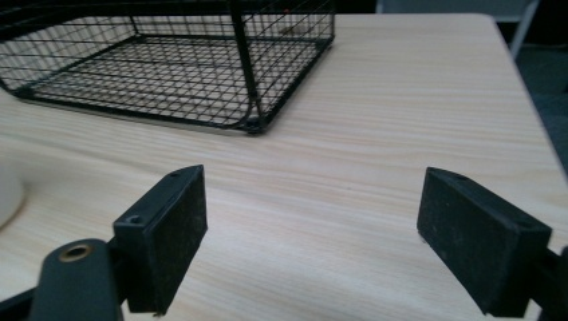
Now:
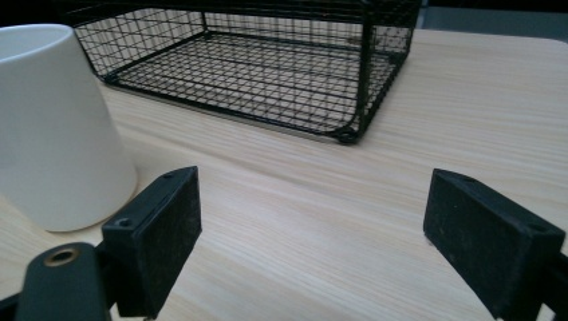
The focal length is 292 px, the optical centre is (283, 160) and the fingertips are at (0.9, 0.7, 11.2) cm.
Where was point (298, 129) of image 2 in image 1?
[204, 124]
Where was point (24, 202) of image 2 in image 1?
out of view
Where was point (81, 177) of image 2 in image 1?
out of view
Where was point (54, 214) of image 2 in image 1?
out of view
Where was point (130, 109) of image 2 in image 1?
[39, 121]
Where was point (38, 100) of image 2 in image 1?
out of view
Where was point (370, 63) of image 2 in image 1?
[253, 49]
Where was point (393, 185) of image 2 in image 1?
[292, 172]
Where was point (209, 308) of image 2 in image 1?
out of view
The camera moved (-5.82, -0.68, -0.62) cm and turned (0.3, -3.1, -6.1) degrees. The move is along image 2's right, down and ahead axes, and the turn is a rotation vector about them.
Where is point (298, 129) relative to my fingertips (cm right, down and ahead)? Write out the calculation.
Match in image 1: (204, 124)
Lens distortion: small
Without the rotation = (204, 124) rotated by (-0.3, 3.1, 6.1) degrees = (225, 119)
Shift in x = 225 - 298 = -73 px
Pixels from centre = 225 - 283 = -58 px
Depth = (focal length * move right - pixels from centre * move ahead) / shift = (292 * (-5.82) - (-58) * (-0.62)) / (-73) = (-1699.44 - 35.96) / (-73) = -1735.4 / (-73) = 23.8 cm
Right of the camera = (x - centre x) * depth / focal length = (298 - 283) * 23.8 / 292 = 1.2 cm
Down from the camera = (y - centre y) * depth / focal length = (129 - 160) * 23.8 / 292 = -2.5 cm
Offset = (right, down, depth) - fingertips = (1.2, -2.5, 23.8) - (0.9, 0.7, 11.2) = (0.3, -3.2, 12.6) cm
Between the fingers? no
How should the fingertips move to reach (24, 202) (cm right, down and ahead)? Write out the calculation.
Match in image 1: out of view, so can't triangulate
Depth by eye ~ 15.7 cm
Right of the camera ~ -14.1 cm
Down from the camera ~ 2.3 cm
Offset = (right, down, depth) - fingertips = (-14.1, 2.3, 15.7) - (0.9, 0.7, 11.2) = (-15.0, 1.6, 4.5) cm
Between the fingers? no
